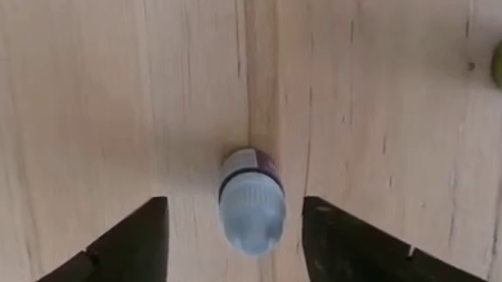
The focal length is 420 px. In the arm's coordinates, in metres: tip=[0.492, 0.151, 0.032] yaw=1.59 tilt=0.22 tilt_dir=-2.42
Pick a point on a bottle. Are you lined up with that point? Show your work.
Bottle: pixel (251, 192)
Spot straight below the gripper: (240, 212)
Error right in the image ≈ 0.003 m
Error up in the image ≈ 0.006 m
Image right, in the arm's axes = (cos(yaw), sin(yaw)) = (cos(1.59), sin(1.59)) = (-0.019, 1.000)
Image up, in the arm's axes = (-sin(yaw), cos(yaw)) = (-1.000, -0.019)
Move = error right · image right + error up · image up = 0.003 · (-0.019, 1.000) + 0.006 · (-1.000, -0.019) = (-0.006, 0.003) m
New position = tip + move = (0.492, 0.151) + (-0.006, 0.003) = (0.486, 0.154) m
Distance to move = √((-0.006)² + 0.003²) = 0.007 m
Lined up (within 0.02 m)? 0.007 < 0.02, so yes
